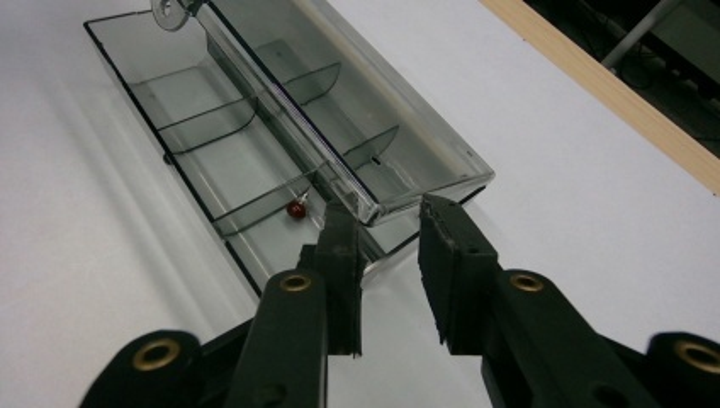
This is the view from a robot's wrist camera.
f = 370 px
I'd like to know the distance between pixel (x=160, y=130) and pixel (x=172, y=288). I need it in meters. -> Roughly 0.079 m in a straight line.
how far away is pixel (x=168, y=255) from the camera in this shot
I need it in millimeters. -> The camera is 182 mm from pixel (x=168, y=255).
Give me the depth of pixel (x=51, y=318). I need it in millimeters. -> Somewhere near 158 mm.
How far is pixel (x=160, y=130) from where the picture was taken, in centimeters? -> Looks like 18.7 cm.
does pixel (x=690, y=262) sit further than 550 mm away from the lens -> no
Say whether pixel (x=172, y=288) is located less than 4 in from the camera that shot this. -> no
